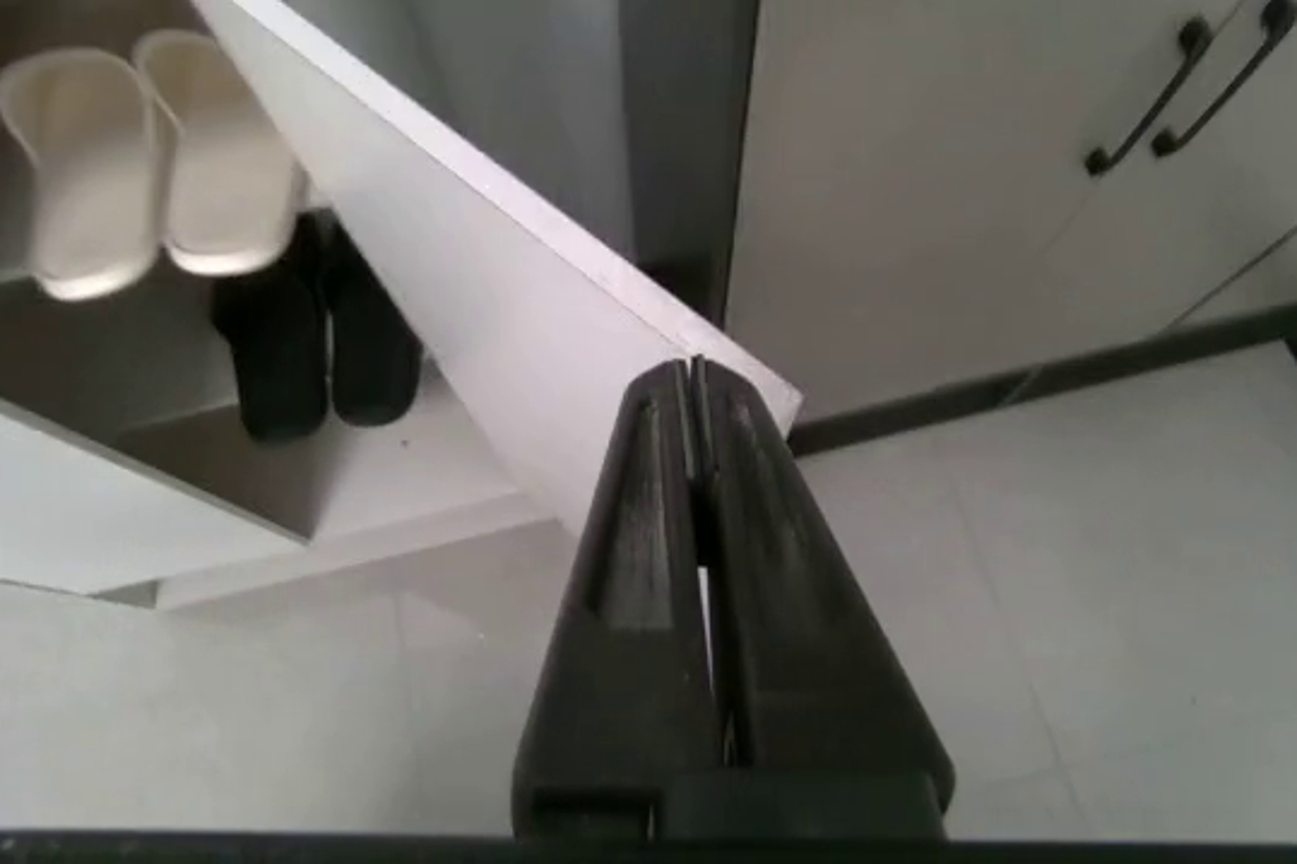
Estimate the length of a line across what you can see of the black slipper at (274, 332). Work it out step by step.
Actual span ≈ 8.7 cm
Edge pixels: (224, 337), (322, 328)
Apparent span = √((322 − 224)² + (337 − 328)²) = 98 px
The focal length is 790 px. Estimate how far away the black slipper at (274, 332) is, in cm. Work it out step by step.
Distance from the camera = focal length × actual span / apparent span = 790 × 8.7 / 98 = 70.1 cm
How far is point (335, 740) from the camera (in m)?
1.032
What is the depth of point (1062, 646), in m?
1.023
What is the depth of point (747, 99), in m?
0.416
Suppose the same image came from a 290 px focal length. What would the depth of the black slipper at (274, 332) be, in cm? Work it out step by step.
Distance from the camera = focal length × actual span / apparent span = 290 × 8.7 / 98 = 25.7 cm
